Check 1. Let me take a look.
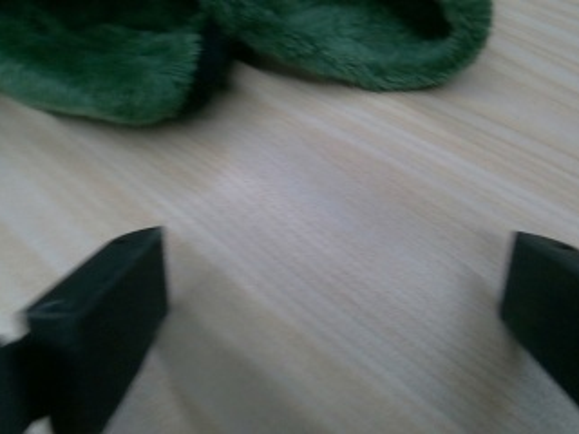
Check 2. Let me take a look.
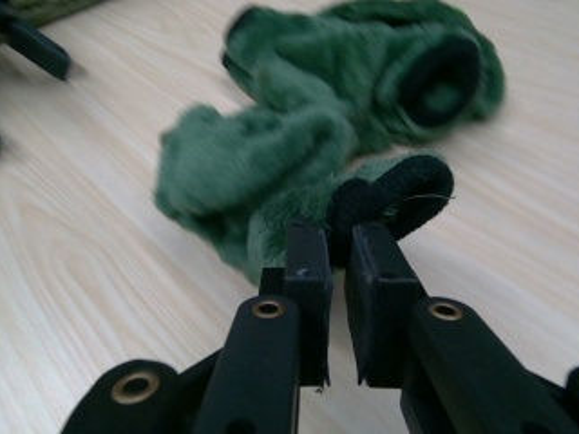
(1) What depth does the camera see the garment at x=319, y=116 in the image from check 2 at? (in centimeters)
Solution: 17.9
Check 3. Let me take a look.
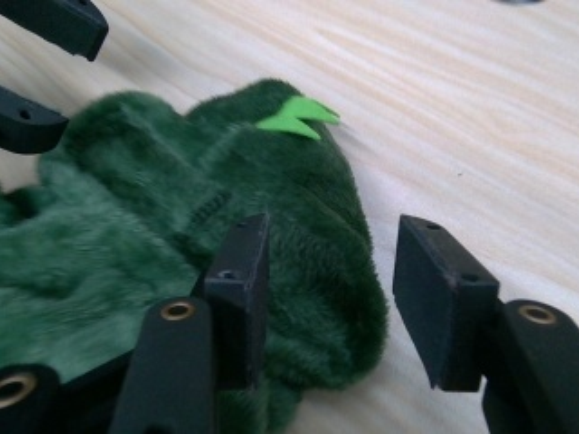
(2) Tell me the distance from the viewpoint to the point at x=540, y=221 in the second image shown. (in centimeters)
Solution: 20.7
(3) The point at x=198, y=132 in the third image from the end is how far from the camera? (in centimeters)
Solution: 12.8
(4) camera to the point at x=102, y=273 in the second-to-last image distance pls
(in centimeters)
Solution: 20.0
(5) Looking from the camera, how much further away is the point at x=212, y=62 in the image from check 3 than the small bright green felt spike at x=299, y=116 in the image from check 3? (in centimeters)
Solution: 6.8
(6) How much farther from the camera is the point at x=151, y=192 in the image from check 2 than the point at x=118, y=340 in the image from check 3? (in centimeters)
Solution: 13.7
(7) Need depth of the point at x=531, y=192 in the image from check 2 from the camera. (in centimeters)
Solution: 21.9
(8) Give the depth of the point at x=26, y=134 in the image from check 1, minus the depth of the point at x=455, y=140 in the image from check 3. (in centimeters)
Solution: -4.4
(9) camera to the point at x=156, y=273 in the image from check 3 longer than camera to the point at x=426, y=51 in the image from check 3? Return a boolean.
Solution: False
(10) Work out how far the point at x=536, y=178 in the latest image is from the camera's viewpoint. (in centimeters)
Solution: 16.2
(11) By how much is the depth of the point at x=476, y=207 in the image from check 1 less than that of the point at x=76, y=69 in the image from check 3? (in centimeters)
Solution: 9.5
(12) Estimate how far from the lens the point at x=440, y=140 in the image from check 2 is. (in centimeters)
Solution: 24.5
